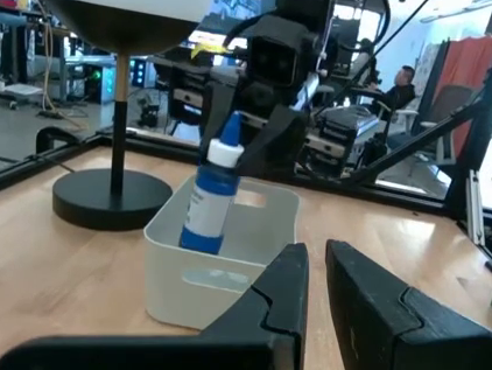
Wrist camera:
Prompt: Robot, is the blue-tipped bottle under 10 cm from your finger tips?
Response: No.

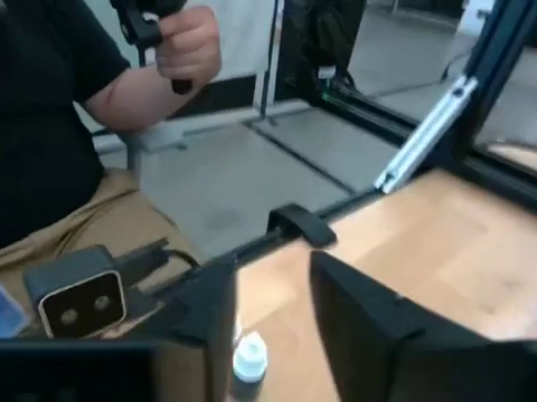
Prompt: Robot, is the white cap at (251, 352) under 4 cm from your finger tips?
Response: No.

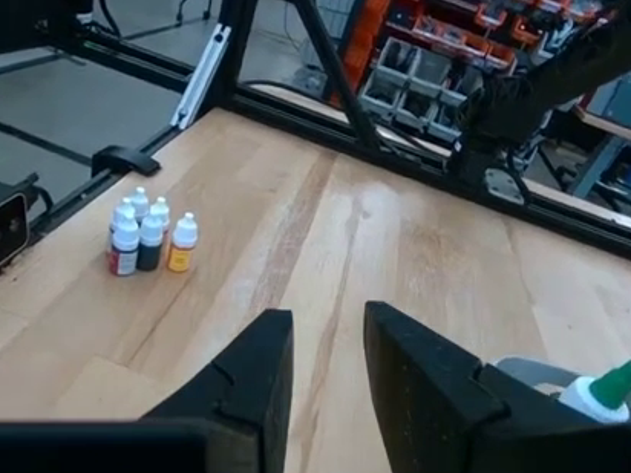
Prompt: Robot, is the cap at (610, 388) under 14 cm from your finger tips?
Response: No.

